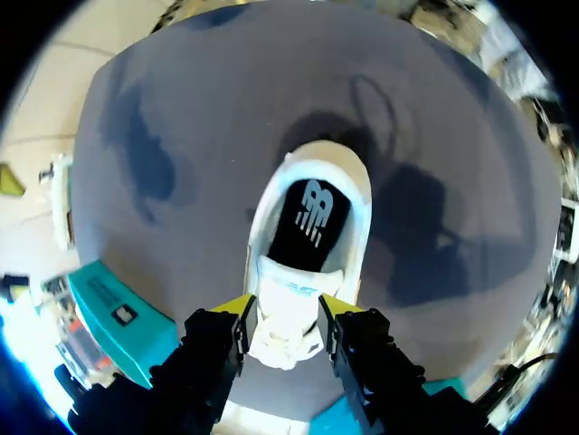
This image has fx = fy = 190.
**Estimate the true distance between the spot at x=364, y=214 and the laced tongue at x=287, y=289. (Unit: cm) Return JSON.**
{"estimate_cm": 7.5}

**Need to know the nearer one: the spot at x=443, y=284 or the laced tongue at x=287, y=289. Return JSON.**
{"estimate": "laced tongue at x=287, y=289"}

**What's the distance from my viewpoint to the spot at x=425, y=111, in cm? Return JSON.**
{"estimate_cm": 16.3}

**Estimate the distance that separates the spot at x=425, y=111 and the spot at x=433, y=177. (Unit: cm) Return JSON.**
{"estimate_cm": 8.6}

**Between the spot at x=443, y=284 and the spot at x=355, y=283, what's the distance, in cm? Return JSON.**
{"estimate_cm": 19.8}

